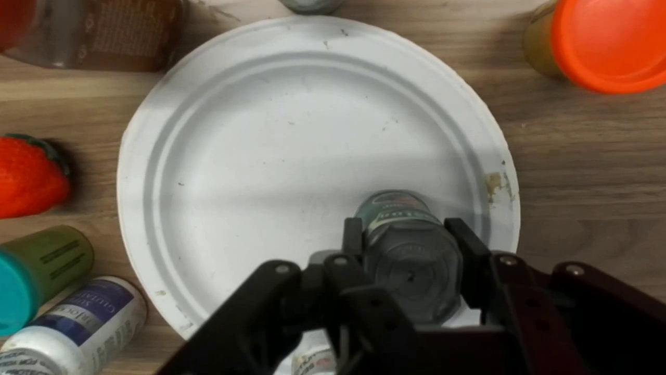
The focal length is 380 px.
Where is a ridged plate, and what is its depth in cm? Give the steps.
Position in the image: (281, 146)
Edges: (118, 208), (488, 109)
Size in pixels = √((488 − 118)² + (208 − 109)²) = 383 px
Actual size ≈ 20.5 cm
Depth = focal length × actual size / size in pixels = 380 × 20.5 / 383 = 20.3 cm
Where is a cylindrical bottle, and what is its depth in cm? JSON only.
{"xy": [411, 278], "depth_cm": 14.8}
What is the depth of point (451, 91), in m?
0.177
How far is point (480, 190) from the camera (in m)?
0.192
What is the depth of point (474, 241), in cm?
14.3
